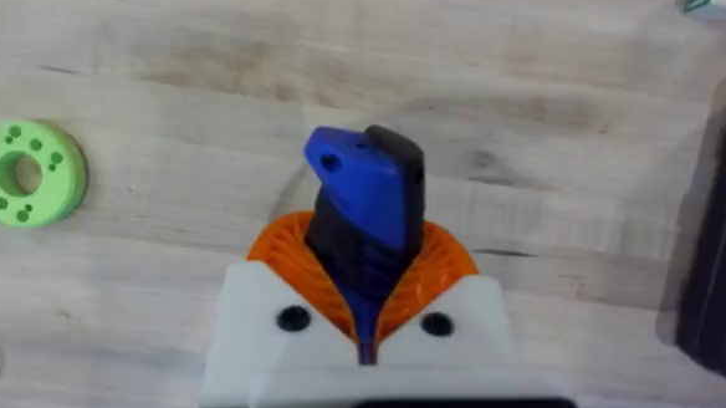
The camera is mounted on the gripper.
[request] the spot at column 433, row 182 further than 300 mm from cam
Return JSON.
[reply] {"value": true}
[request] how about the spot at column 82, row 314, is it farther than 500 mm from the camera
Return JSON.
[reply] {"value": false}
[request] What is the direct line distance between the spot at column 594, row 143 and the spot at column 657, row 115? [mm] Return JSON.
[reply] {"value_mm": 58}
[request] Could you estimate how far the spot at column 657, row 115 is from the camera? [mm] Return JSON.
[reply] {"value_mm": 393}
[request] what depth is the spot at column 594, row 143 at
[mm] Return JSON.
[reply] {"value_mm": 394}
[request] What's the z-distance of the spot at column 91, row 282 from the camera? [mm] Return JSON.
[reply] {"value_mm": 394}
